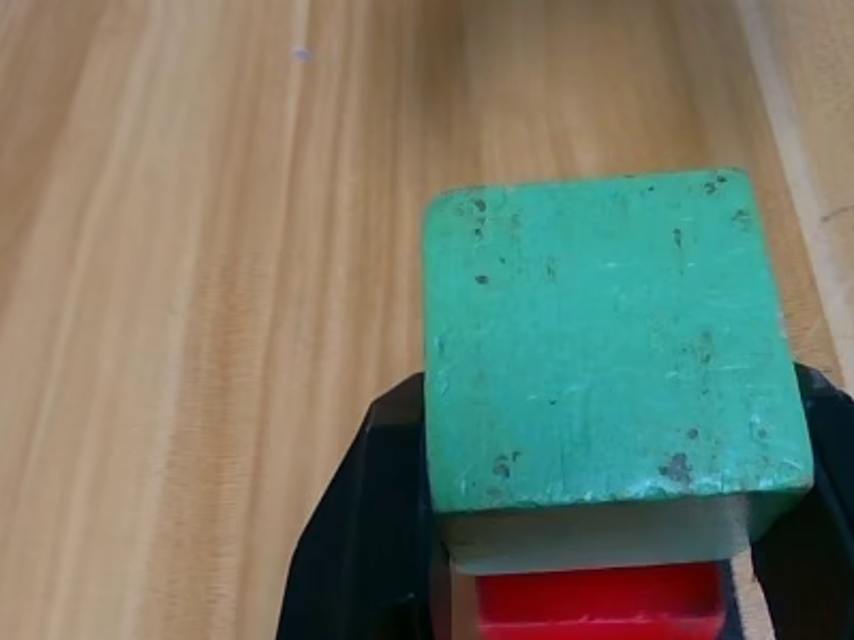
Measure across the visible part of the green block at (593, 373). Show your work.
True size: about 4.0 cm
Edges: (426, 387), (791, 358)
Size in the image = sqrt((791 - 426)^2 + (387 - 358)^2) = 366 px
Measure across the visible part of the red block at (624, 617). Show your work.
True size: about 3.8 cm
Edges: (480, 626), (724, 612)
Size in the image = sqrt((724 - 480)^2 + (626 - 612)^2) = 244 px
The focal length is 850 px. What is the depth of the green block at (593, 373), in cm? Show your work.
Distance = focal length * true size / size in the image = 850 * 4.0 / 366 = 9.3 cm
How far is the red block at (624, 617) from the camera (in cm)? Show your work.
Distance = focal length * true size / size in the image = 850 * 3.8 / 244 = 13.2 cm
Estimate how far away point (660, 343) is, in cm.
9.2
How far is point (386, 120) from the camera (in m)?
0.252
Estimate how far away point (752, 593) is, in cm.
16.9
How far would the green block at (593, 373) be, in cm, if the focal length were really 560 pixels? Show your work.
Distance = focal length * true size / size in the image = 560 * 4.0 / 366 = 6.1 cm
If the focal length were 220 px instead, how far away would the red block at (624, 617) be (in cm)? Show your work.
Distance = focal length * true size / size in the image = 220 * 3.8 / 244 = 3.4 cm
